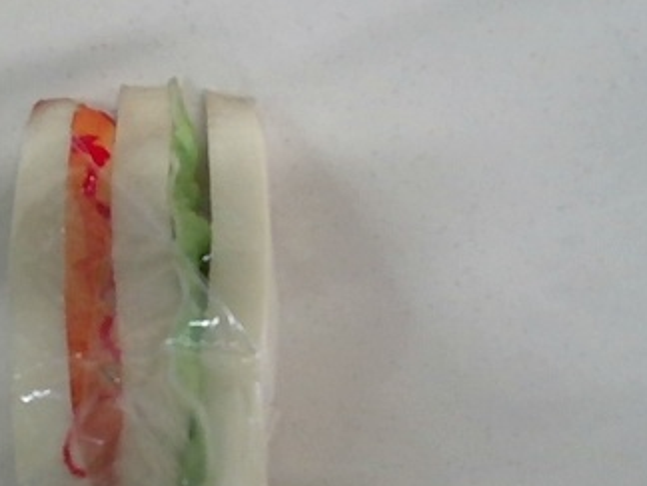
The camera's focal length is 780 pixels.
If I'm looking through this camera, how far away is point 376,341?
A. 0.047 m
B. 0.094 m
C. 0.023 m
D. 0.188 m

D. 0.188 m

What's the range from the camera to point 426,169?
A. 0.093 m
B. 0.178 m
C. 0.049 m

B. 0.178 m

Looking from the camera, how much further away is point 286,245 than point 230,201?
A. 0.076 m
B. 0.160 m
C. 0.334 m
D. 0.037 m

D. 0.037 m

At what distance from the camera does point 4,399 appear?
A. 0.185 m
B. 0.086 m

A. 0.185 m

How far do you reckon point 286,245 is from point 426,169?
A. 0.014 m
B. 0.035 m
C. 0.022 m

B. 0.035 m

Am I right that point 462,241 is closer to the camera than point 252,269, or not?
A. Yes
B. No

B. No

Report the point-to-point distance between point 230,201 and point 4,399.
A. 0.089 m
B. 0.043 m

A. 0.089 m

